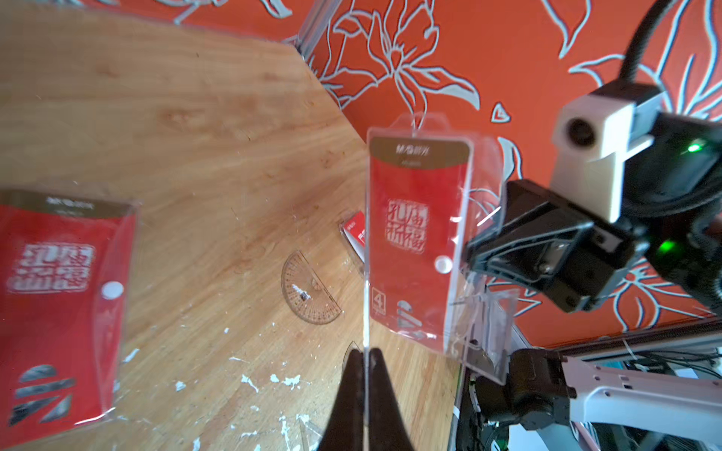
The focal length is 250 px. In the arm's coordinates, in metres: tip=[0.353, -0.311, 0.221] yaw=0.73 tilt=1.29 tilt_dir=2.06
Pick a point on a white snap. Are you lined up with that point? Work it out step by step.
White snap: at (111, 290)
Going straight down, the gripper lands at: (213, 415)
Offset right in the image ≈ -0.104 m
Offset up in the image ≈ 0.066 m
Image right, in the arm's axes = (cos(yaw), sin(yaw)) = (cos(0.73), sin(0.73)) = (0.745, 0.667)
Image up, in the arm's axes = (-sin(yaw), cos(yaw)) = (-0.667, 0.745)
Move = offset right * image right + offset up * image up = -0.104 * (0.745, 0.667) + 0.066 * (-0.667, 0.745) = (-0.122, -0.020) m
Goal = tip + move = (0.353, -0.311) + (-0.122, -0.020) = (0.231, -0.331) m
Length of the move = sqrt((-0.122)^2 + (-0.020)^2) = 0.124 m
Lined up (within 0.02 m)? 0.124 >= 0.02, so no
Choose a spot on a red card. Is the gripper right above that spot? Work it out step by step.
Red card: at (419, 171)
Going straight down, the gripper lands at: (213, 415)
Offset right in the image ≈ 0.033 m
Offset up in the image ≈ 0.113 m
Image right, in the arm's axes = (cos(yaw), sin(yaw)) = (cos(0.73), sin(0.73)) = (0.745, 0.667)
Image up, in the arm's axes = (-sin(yaw), cos(yaw)) = (-0.667, 0.745)
Move = offset right * image right + offset up * image up = 0.033 * (0.745, 0.667) + 0.113 * (-0.667, 0.745) = (-0.051, 0.106) m
Goal = tip + move = (0.353, -0.311) + (-0.051, 0.106) = (0.302, -0.205) m
Length of the move = sqrt((-0.051)^2 + 0.106^2) = 0.118 m
Lined up (within 0.02 m)? 0.118 >= 0.02, so no
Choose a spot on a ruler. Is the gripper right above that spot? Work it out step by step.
Ruler: at (309, 299)
Going straight down, the gripper lands at: (213, 415)
Offset right in the image ≈ 0.071 m
Offset up in the image ≈ 0.116 m
Image right, in the arm's axes = (cos(yaw), sin(yaw)) = (cos(0.73), sin(0.73)) = (0.745, 0.667)
Image up, in the arm's axes = (-sin(yaw), cos(yaw)) = (-0.667, 0.745)
Move = offset right * image right + offset up * image up = 0.071 * (0.745, 0.667) + 0.116 * (-0.667, 0.745) = (-0.024, 0.134) m
Goal = tip + move = (0.353, -0.311) + (-0.024, 0.134) = (0.329, -0.177) m
Length of the move = sqrt((-0.024)^2 + 0.134^2) = 0.136 m
Lined up (within 0.02 m)? 0.136 >= 0.02, so no
